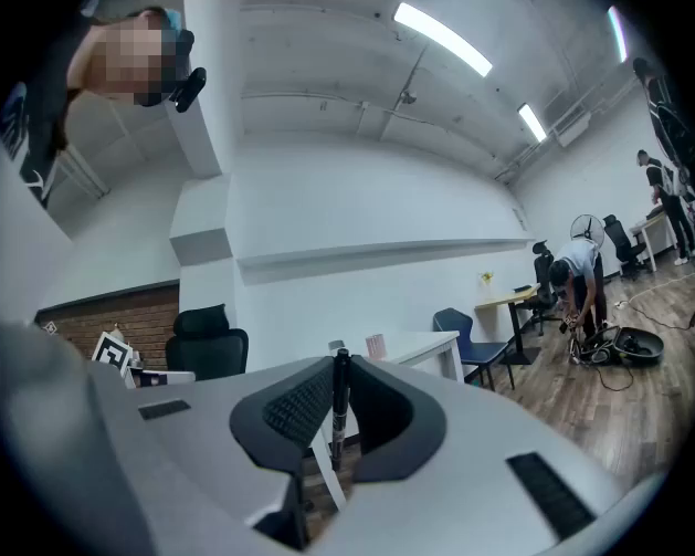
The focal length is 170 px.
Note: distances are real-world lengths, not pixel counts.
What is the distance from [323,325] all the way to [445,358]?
0.828 metres

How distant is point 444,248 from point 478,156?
2670 mm

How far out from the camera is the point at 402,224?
59.13 inches

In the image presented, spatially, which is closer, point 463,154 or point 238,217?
point 238,217

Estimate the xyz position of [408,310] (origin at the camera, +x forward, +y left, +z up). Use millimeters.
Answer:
(1429, -542, -287)

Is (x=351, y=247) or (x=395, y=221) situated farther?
(x=395, y=221)

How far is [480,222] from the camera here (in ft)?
6.641

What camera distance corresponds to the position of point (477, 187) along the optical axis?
247.9 centimetres

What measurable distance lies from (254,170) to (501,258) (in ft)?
12.057

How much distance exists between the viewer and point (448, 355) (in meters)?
0.769

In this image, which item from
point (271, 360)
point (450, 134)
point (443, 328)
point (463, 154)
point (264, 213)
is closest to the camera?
point (271, 360)

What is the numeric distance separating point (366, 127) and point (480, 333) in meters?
2.973

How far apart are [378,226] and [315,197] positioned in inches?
23.60

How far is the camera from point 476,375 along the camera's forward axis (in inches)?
57.40

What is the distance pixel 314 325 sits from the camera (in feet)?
3.865

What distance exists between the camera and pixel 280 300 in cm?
116.6

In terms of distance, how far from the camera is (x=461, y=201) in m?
2.032

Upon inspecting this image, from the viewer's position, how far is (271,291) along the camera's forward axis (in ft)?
3.829

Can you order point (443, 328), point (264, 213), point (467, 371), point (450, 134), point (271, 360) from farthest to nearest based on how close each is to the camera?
1. point (450, 134)
2. point (467, 371)
3. point (443, 328)
4. point (264, 213)
5. point (271, 360)

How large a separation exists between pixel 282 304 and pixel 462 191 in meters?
2.951

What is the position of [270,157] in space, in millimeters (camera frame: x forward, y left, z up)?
(1352, 767, 1194)

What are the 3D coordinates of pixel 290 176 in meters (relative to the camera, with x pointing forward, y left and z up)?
(1.336, 0.523, 0.927)

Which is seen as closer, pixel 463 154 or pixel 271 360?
pixel 271 360
